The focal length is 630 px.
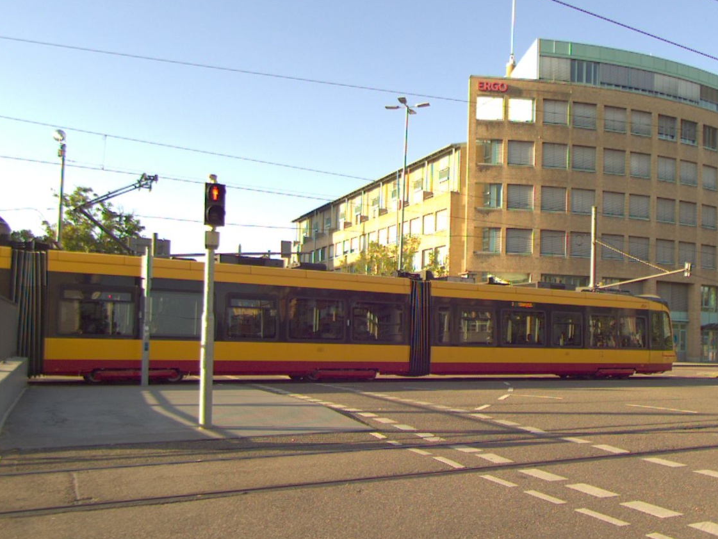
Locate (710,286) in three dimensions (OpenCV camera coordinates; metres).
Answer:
(33.18, 1.52, 57.50)

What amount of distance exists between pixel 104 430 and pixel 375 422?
363 centimetres

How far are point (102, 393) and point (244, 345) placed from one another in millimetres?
6665

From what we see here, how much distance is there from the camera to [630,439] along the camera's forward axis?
8.22 m

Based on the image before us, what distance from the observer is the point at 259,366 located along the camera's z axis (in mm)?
18250

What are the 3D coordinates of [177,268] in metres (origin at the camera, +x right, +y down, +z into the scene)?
(-4.89, -0.01, 17.52)

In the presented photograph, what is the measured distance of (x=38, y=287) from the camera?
16218 millimetres

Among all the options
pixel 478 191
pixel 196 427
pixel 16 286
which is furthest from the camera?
pixel 478 191

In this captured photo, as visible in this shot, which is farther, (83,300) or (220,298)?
(220,298)

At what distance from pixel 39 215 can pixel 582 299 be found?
43.4 metres

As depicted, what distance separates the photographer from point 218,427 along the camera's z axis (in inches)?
329

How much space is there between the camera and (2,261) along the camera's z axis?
51.9 feet

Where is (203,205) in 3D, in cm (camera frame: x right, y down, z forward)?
(-198, -78, 837)

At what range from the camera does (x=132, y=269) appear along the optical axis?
17.0m

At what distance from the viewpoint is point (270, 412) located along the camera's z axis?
9.39 meters

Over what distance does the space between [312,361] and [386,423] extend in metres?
10.00

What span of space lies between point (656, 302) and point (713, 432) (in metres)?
18.1

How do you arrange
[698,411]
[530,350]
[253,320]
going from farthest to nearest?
[530,350] → [253,320] → [698,411]

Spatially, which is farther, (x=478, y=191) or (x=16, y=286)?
(x=478, y=191)

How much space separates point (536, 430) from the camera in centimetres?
887

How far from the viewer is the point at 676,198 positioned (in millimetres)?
55219

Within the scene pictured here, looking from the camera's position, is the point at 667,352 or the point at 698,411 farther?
the point at 667,352

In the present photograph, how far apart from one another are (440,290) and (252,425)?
13.3m
